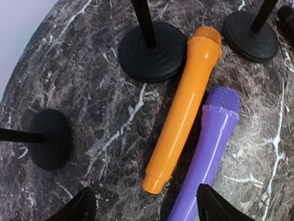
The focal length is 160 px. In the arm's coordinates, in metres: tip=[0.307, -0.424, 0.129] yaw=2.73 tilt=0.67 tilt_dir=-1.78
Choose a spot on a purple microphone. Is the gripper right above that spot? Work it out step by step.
Purple microphone: at (209, 147)
Going straight down, the gripper lands at: (158, 173)
Error right in the picture ~ 0.060 m
Error up in the picture ~ 0.028 m
Picture right, in the arm's axes = (cos(yaw), sin(yaw)) = (cos(2.73), sin(2.73)) = (-0.916, 0.400)
Picture up, in the arm's axes = (-sin(yaw), cos(yaw)) = (-0.400, -0.916)
Move = error right * picture right + error up * picture up = 0.060 * (-0.916, 0.400) + 0.028 * (-0.400, -0.916) = (-0.066, -0.002) m
New position = tip + move = (0.307, -0.424) + (-0.066, -0.002) = (0.241, -0.426) m
Length of the move = sqrt((-0.066)**2 + (-0.002)**2) = 0.066 m
Lined up (within 0.02 m)? 0.066 >= 0.02, so no
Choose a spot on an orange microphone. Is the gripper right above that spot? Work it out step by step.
Orange microphone: at (181, 115)
Going straight down, the gripper lands at: (158, 173)
Error right in the picture ~ 0.029 m
Error up in the picture ~ 0.067 m
Picture right, in the arm's axes = (cos(yaw), sin(yaw)) = (cos(2.73), sin(2.73)) = (-0.916, 0.400)
Picture up, in the arm's axes = (-sin(yaw), cos(yaw)) = (-0.400, -0.916)
Move = error right * picture right + error up * picture up = 0.029 * (-0.916, 0.400) + 0.067 * (-0.400, -0.916) = (-0.053, -0.050) m
New position = tip + move = (0.307, -0.424) + (-0.053, -0.050) = (0.254, -0.474) m
Length of the move = sqrt((-0.053)**2 + (-0.050)**2) = 0.073 m
Lined up (within 0.02 m)? 0.073 >= 0.02, so no
